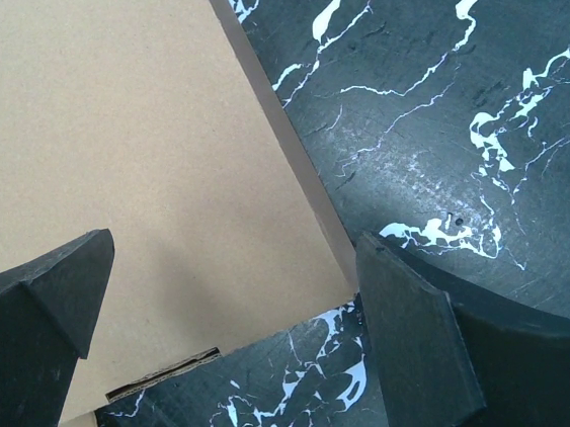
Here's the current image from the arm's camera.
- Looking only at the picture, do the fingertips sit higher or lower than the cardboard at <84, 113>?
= lower
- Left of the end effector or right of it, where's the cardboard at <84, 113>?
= left
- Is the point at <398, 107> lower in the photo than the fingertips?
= no
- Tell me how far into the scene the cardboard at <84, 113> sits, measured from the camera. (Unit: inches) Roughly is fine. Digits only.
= 8
